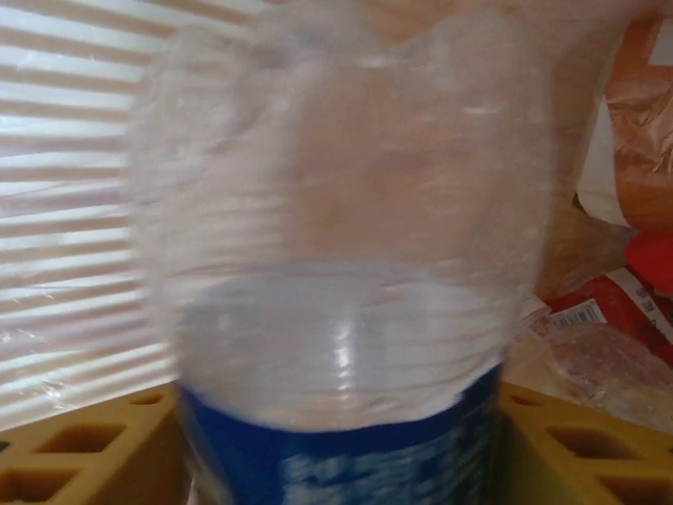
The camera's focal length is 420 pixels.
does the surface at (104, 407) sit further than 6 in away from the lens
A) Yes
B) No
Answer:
B)
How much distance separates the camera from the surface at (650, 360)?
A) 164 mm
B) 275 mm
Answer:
A)
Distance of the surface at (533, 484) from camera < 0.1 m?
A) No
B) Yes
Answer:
B)
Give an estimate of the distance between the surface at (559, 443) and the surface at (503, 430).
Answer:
14 mm.
